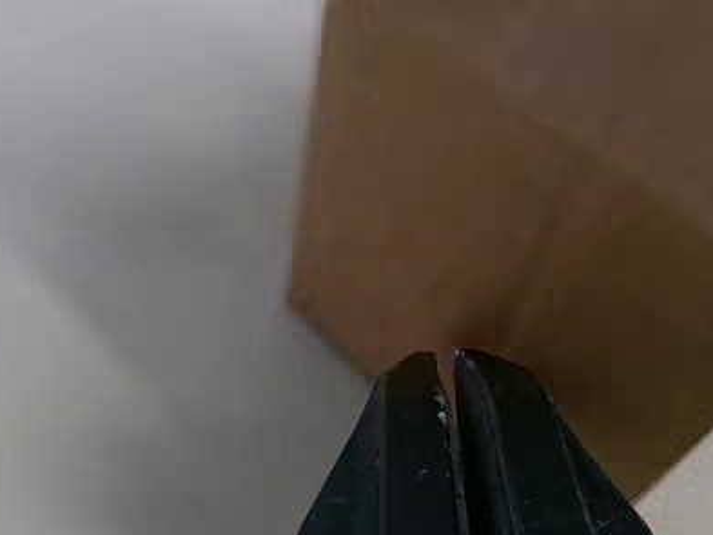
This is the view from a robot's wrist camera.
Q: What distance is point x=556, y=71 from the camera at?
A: ~7.5 centimetres
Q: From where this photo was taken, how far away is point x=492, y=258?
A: ~8.7 centimetres
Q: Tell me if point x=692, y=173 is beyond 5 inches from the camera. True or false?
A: false
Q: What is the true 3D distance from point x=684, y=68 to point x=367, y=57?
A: ~3.6 centimetres
